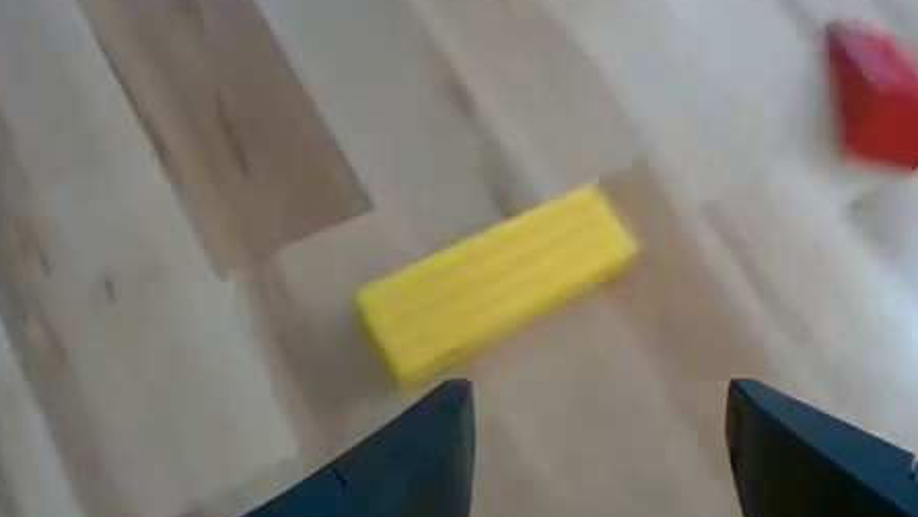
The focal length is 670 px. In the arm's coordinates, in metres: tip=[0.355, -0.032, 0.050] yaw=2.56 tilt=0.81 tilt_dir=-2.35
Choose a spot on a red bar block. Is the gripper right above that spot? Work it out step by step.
Red bar block: at (896, 116)
Going straight down, the gripper lands at: (537, 472)
Offset right in the picture ≈ 0.118 m
Offset up in the picture ≈ 0.118 m
Picture right, in the arm's axes = (cos(yaw), sin(yaw)) = (cos(2.56), sin(2.56)) = (-0.836, 0.549)
Picture up, in the arm's axes = (-sin(yaw), cos(yaw)) = (-0.549, -0.836)
Move = offset right × picture right + offset up × picture up = 0.118 × (-0.836, 0.549) + 0.118 × (-0.549, -0.836) = (-0.163, -0.034) m
Goal = tip + move = (0.355, -0.032) + (-0.163, -0.034) = (0.192, -0.066) m
Length of the move = √((-0.163)² + (-0.034)²) = 0.167 m
Lined up (within 0.02 m)? 0.167 ≥ 0.02, so no
